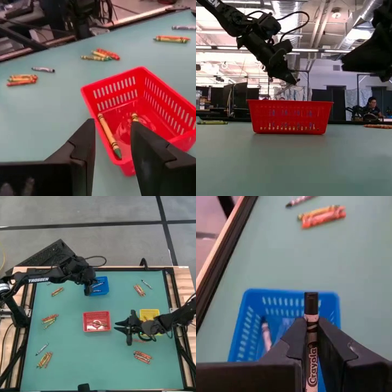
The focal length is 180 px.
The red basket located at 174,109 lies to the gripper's right.
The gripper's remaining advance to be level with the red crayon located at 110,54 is 0.391 metres.
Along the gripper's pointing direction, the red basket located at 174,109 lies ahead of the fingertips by 0.119 metres.
